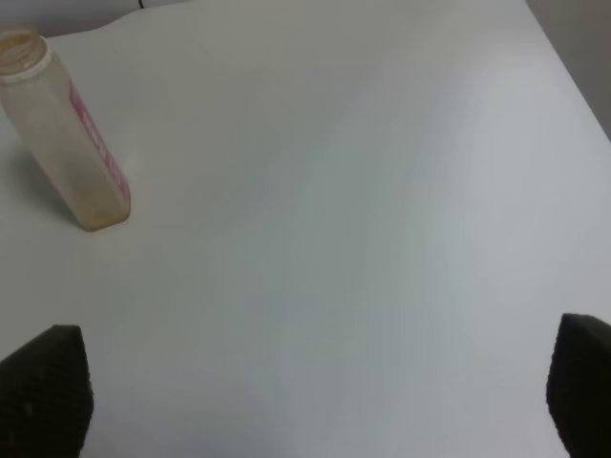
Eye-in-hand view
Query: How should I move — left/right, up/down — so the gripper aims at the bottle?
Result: 14.8 centimetres to the left / 0.9 centimetres up
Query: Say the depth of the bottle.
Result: Around 34.0 centimetres
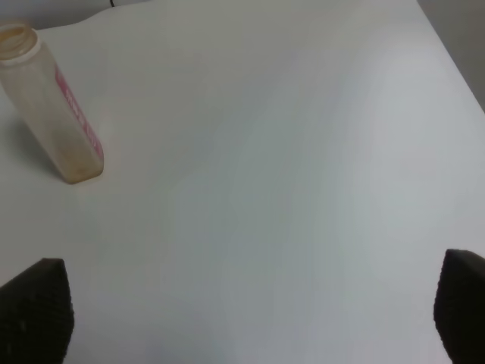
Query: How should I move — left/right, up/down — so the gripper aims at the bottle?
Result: 14.8 centimetres to the left / 0.9 centimetres up
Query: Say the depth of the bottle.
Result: Around 34.0 centimetres
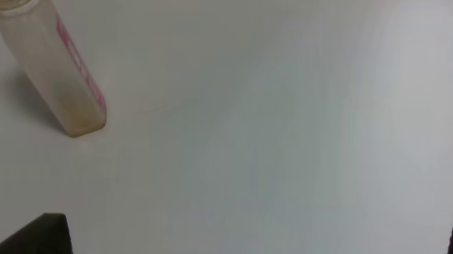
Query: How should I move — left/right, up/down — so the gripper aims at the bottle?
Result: 14.8 centimetres to the left / 1.2 centimetres up
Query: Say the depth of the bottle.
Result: Around 33.8 centimetres
